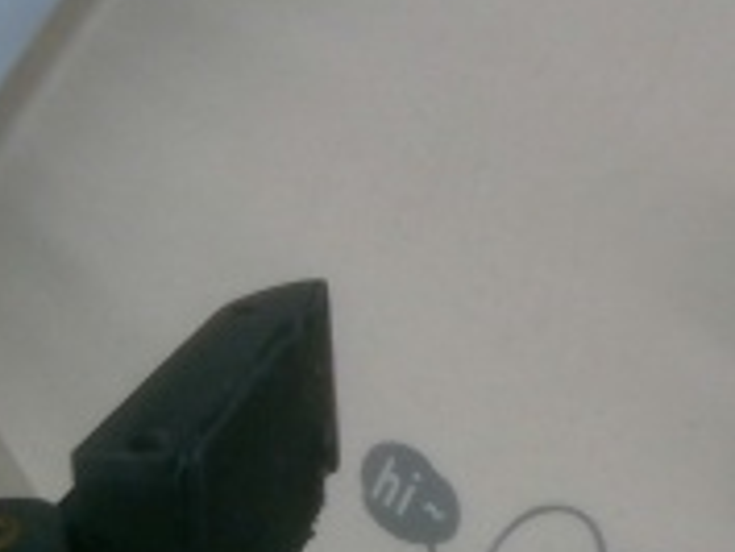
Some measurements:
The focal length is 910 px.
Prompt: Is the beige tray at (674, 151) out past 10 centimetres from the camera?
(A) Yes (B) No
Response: (A) Yes

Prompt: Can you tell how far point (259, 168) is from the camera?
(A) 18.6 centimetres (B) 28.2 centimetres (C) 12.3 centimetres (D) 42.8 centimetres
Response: (B) 28.2 centimetres

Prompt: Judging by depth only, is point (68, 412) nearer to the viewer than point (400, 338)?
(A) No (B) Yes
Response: (A) No

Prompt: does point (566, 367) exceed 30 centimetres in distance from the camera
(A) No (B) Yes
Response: (A) No

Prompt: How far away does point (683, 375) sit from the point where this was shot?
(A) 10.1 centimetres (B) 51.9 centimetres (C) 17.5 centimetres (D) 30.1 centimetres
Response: (C) 17.5 centimetres

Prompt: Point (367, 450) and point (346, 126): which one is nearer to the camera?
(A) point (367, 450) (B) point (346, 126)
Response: (A) point (367, 450)

